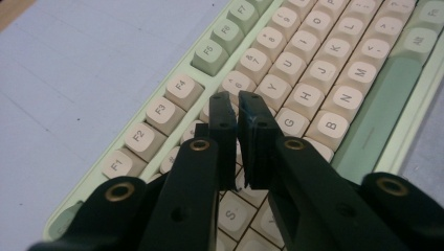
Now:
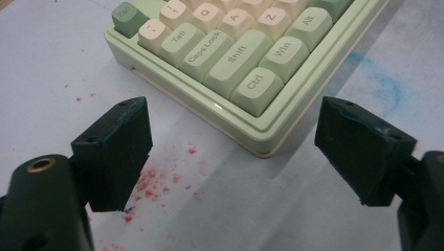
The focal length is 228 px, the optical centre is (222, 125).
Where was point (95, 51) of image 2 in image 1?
[38, 208]
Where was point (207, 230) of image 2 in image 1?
out of view
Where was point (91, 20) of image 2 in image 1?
[31, 150]
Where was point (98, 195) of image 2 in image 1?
on the gripper
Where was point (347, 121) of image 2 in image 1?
on the gripper
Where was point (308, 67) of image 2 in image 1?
out of view
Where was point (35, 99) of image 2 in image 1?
out of view
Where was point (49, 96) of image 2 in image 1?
out of view
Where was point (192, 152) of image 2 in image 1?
out of view
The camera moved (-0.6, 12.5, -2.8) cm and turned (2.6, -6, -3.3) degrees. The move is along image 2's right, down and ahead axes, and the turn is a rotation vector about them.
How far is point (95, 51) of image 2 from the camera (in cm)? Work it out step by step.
In image 1: (38, 208)
Lens distortion: small
Corrected for the turn = (38, 208) rotated by (-2.6, 6, 3.3) degrees = (68, 204)
Shift in y = 204 - 51 = 153 px
Pixels from centre = 204 - 125 = 79 px
Depth = (focal length * move down - pixels from centre * move ahead) / shift = (228 * 12.5 - 79 * (-2.8)) / 153 = (2850 - (-221.2)) / 153 = 3071.2 / 153 = 20.1 cm
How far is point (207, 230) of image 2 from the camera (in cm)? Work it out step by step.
In image 1: out of view, so can't triangulate
Depth ≈ 11.2 cm
